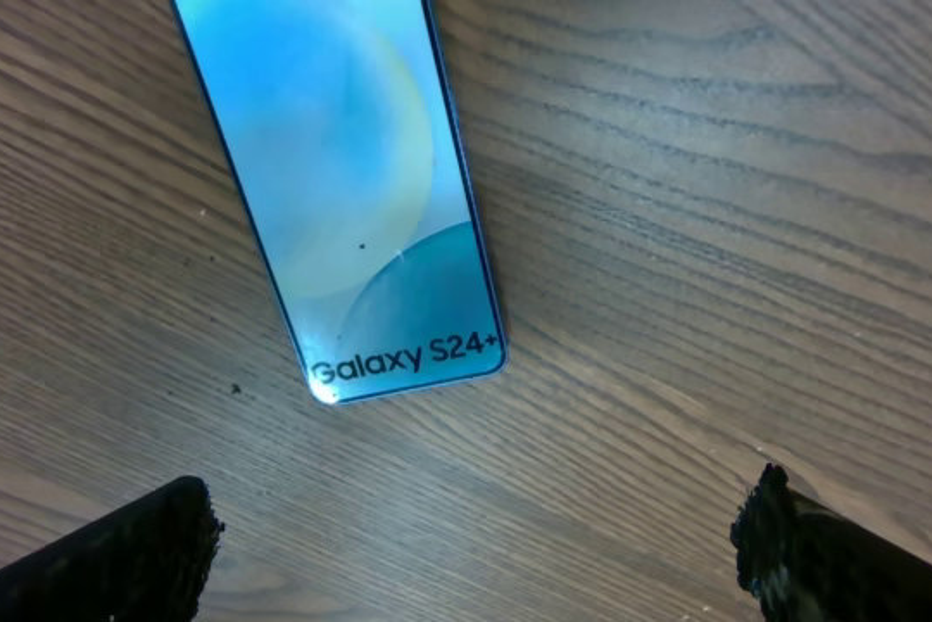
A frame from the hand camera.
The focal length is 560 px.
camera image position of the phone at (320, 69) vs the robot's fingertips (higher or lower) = higher
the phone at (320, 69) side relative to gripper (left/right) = left
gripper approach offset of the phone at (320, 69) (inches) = 4.5
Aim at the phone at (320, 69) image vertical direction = up
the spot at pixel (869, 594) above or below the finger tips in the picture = below
